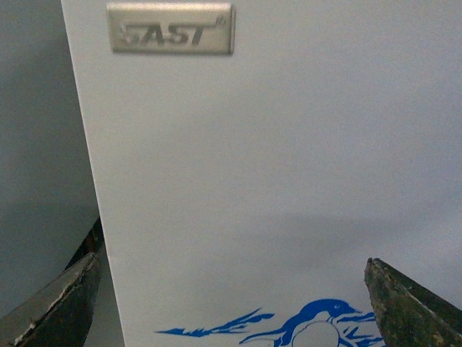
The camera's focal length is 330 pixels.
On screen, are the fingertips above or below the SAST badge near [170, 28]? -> In the photo, the fingertips are below the SAST badge near [170, 28].
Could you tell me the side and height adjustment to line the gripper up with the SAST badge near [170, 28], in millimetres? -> Move the gripper 26 millimeters left and 59 millimeters up.
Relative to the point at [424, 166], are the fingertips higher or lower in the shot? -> The fingertips are lower in the shot.
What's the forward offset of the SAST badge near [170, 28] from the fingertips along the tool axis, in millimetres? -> The SAST badge near [170, 28] is 121 millimeters ahead.
